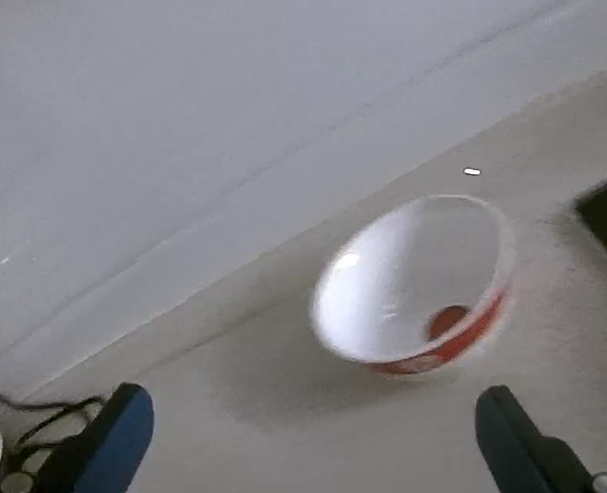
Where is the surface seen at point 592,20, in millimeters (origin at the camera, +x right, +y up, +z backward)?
(217, 175, -279)

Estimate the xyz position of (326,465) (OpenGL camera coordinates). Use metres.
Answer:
(0.012, -0.118, -0.234)

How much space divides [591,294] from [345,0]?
23.1 cm

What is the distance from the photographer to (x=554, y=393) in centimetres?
18.8

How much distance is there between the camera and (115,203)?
1.131 ft

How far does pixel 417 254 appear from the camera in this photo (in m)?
0.27

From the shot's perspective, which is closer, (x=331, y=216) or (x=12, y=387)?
(x=331, y=216)

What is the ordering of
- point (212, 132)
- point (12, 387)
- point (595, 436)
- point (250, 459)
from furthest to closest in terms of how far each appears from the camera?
point (12, 387) > point (212, 132) > point (250, 459) > point (595, 436)

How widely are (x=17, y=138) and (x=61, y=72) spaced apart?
0.07 meters

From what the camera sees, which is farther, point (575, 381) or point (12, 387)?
point (12, 387)

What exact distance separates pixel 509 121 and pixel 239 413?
0.949 ft

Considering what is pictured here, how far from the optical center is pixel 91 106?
0.30 metres

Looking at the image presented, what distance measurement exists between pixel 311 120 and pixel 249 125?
4.3cm

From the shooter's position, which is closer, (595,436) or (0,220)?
(595,436)

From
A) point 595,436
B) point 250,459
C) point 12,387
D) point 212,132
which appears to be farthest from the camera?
point 12,387

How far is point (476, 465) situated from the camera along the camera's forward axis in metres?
0.19

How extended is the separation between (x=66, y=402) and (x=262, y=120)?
0.37m

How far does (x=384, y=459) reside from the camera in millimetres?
217

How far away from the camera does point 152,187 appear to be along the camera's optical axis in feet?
1.11

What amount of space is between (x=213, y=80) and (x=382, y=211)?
0.517ft

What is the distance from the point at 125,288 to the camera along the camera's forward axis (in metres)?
0.39

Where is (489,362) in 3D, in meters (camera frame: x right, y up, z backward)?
(0.095, -0.059, -0.223)

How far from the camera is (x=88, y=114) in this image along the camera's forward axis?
1.001ft
